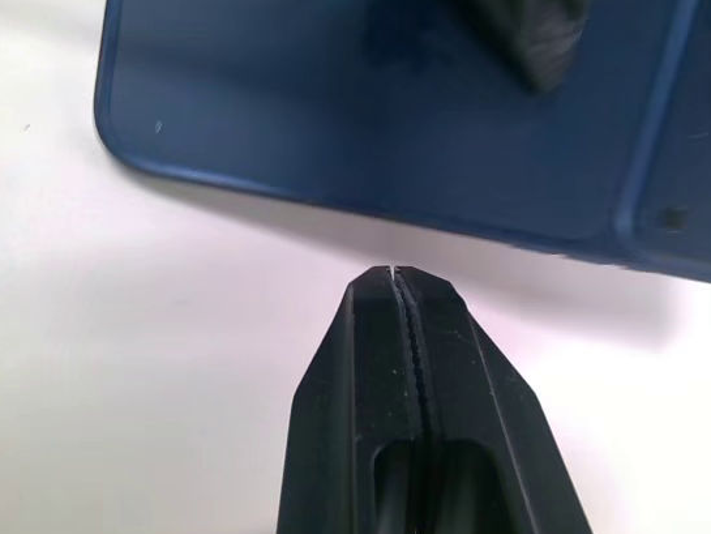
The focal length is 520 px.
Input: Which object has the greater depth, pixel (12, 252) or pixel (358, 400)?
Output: Pixel (12, 252)
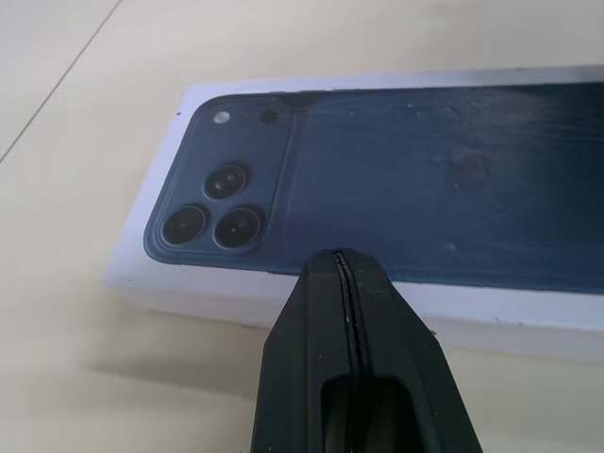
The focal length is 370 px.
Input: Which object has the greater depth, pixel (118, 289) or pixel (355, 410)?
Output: Pixel (118, 289)
